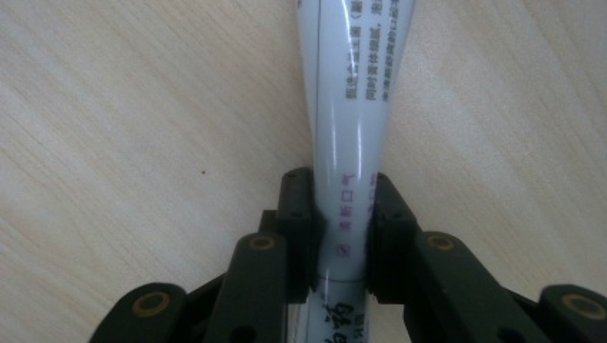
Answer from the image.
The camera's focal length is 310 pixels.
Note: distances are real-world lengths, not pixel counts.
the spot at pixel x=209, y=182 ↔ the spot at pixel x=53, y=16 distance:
7.4 centimetres
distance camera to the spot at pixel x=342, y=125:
7.2 centimetres
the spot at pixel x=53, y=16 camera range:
10.1 centimetres
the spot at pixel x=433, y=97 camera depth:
10.6 centimetres
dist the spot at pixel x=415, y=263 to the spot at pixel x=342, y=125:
3.4 centimetres
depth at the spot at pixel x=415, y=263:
6.7 centimetres
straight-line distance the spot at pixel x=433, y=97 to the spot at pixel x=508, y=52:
2.8 centimetres
